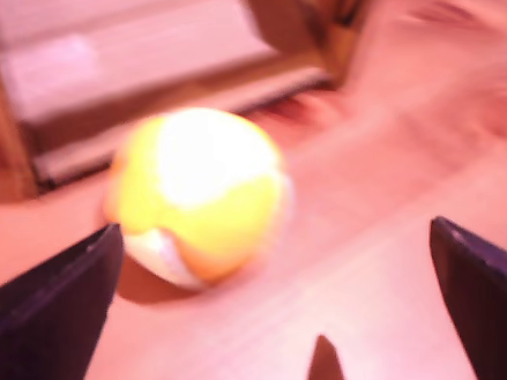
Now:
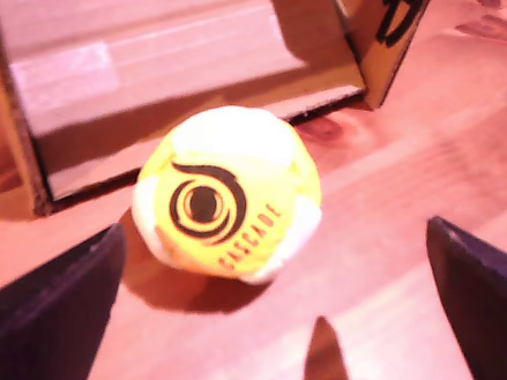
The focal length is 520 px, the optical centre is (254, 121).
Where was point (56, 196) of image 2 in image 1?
[42, 178]
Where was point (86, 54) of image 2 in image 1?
[64, 46]
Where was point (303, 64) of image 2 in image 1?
[268, 48]
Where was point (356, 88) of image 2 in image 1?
[318, 69]
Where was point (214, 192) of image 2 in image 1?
moved
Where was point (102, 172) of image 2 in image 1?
[85, 153]
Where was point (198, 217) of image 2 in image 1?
moved
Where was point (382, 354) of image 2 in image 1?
[349, 300]
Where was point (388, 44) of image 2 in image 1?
[344, 26]
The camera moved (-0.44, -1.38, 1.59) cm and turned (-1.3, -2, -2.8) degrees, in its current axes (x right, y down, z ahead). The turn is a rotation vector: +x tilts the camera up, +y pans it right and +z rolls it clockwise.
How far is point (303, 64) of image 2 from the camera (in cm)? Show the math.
Same point in image 1: (268, 48)
Lens distortion: small
Corrected for the turn = (268, 48) rotated by (1.3, 2, 2.8) degrees = (290, 37)
Shift in y = 37 - 64 = -27 px
Pixels from centre = 37 - 121 = -84 px
Depth = (focal length × move down - pixels from centre × move ahead) / shift = (520 × (-1.38) - (-84) × 1.59) / (-27) = (-717.6 - (-133.56)) / (-27) = -584.04 / (-27) = 21.6 cm
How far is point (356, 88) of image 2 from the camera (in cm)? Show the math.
Same point in image 1: (318, 69)
Lens distortion: small
Corrected for the turn = (318, 69) rotated by (1.3, 2, 2.8) degrees = (339, 60)
Shift in y = 60 - 88 = -28 px
Pixels from centre = 60 - 121 = -61 px
Depth = (focal length × move down - pixels from centre × move ahead) / shift = (520 × (-1.38) - (-61) × 1.59) / (-28) = (-717.6 - (-96.99)) / (-28) = -620.61 / (-28) = 22.2 cm
